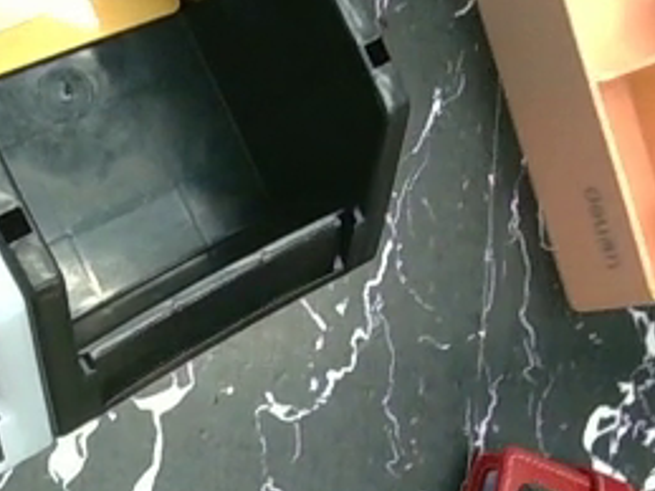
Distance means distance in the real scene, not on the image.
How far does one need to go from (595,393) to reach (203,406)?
16.8 cm

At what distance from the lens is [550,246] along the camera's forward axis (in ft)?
1.32

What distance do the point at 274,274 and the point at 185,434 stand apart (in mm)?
63

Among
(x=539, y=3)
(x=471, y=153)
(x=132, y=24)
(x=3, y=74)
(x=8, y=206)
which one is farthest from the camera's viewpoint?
(x=471, y=153)

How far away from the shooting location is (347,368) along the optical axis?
0.35 m

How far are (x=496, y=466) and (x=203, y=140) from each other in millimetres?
156

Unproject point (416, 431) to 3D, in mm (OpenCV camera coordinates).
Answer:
(32, 68, 360)

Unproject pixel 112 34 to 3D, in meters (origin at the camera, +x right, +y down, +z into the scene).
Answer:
(-0.069, -0.067, 0.319)

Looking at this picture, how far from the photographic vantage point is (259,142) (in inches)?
13.02

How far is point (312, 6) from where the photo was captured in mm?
282

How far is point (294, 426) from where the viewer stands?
0.34m

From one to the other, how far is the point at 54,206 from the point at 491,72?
0.598 ft

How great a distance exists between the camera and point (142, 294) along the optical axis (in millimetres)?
297

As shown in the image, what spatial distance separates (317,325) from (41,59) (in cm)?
12.6

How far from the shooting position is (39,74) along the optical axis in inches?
12.08

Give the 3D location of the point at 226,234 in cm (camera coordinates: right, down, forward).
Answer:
(-3.4, -0.3, 33.0)

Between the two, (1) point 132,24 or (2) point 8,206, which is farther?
(1) point 132,24

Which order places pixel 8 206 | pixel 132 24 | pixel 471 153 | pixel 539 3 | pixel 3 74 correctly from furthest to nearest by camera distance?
pixel 471 153 > pixel 539 3 > pixel 132 24 > pixel 3 74 > pixel 8 206

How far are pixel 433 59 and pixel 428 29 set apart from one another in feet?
0.04

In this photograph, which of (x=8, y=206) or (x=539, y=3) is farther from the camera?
(x=539, y=3)

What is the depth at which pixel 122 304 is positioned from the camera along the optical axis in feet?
0.98

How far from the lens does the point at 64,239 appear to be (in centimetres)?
30.4
